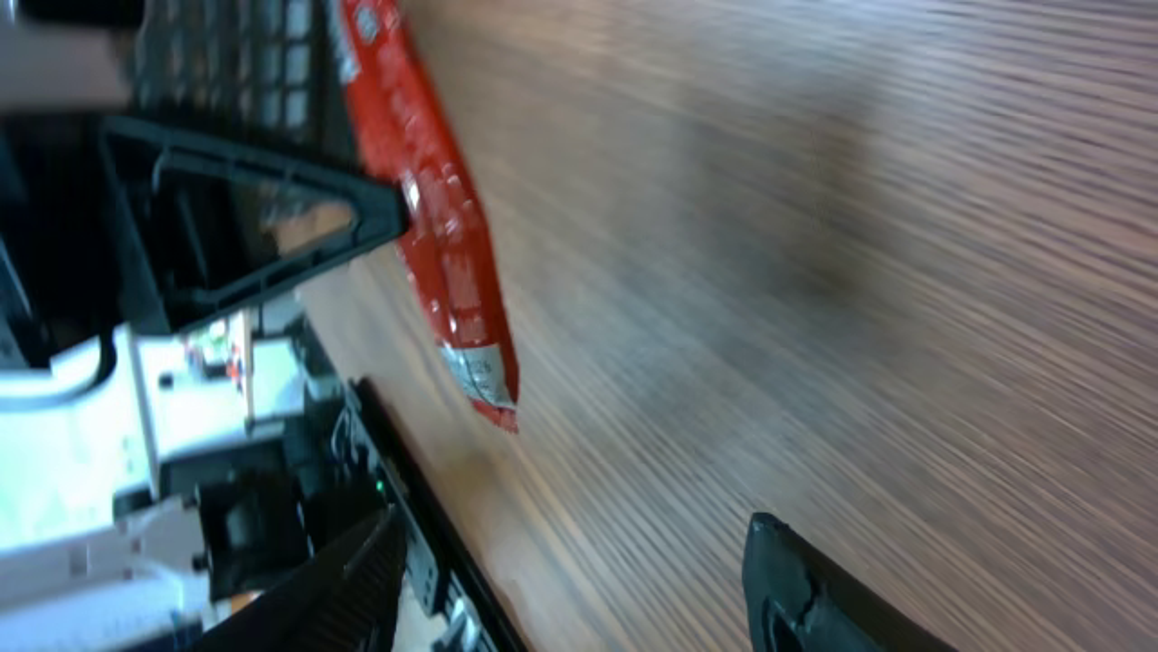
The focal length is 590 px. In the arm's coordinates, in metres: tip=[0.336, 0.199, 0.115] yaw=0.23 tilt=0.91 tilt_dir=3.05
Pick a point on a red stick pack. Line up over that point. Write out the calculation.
Red stick pack: pixel (408, 147)
Where the gripper would land: (906, 397)
Gap right in the image ≈ -0.094 m
Gap up in the image ≈ 0.071 m
Image right, in the arm's axes = (cos(yaw), sin(yaw)) = (cos(0.23), sin(0.23)) = (0.974, 0.228)
Image up, in the arm's axes = (-sin(yaw), cos(yaw)) = (-0.228, 0.974)
Move = gap right × image right + gap up × image up = -0.094 × (0.974, 0.228) + 0.071 × (-0.228, 0.974) = (-0.108, 0.048) m
Goal = tip + move = (0.336, 0.199) + (-0.108, 0.048) = (0.228, 0.247) m
Distance to move = √((-0.108)² + 0.048²) = 0.118 m
Lined up before the move (within 0.02 m)? 0.118 ≥ 0.02, so no
